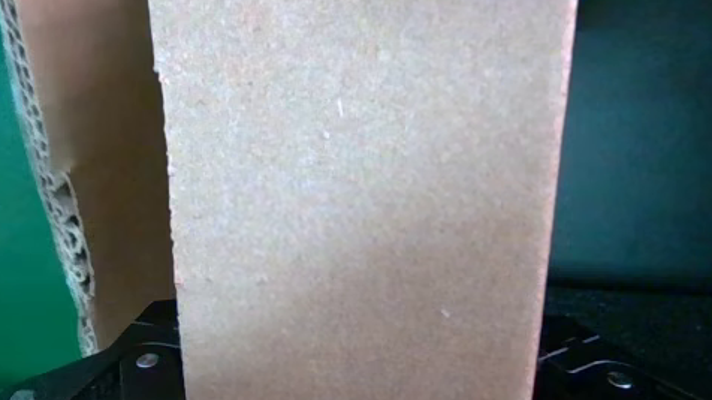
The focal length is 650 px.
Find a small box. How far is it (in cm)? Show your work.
Location: (365, 179)
Edge pixels: (172, 229), (551, 229)
Size in pixels = 551 - 172 = 379 px
Actual size: about 5.8 cm
Depth = focal length * actual size / size in pixels = 650 * 5.8 / 379 = 9.9 cm
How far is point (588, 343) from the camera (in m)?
0.129
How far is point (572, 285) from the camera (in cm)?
36.2
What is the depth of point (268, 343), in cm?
10.9
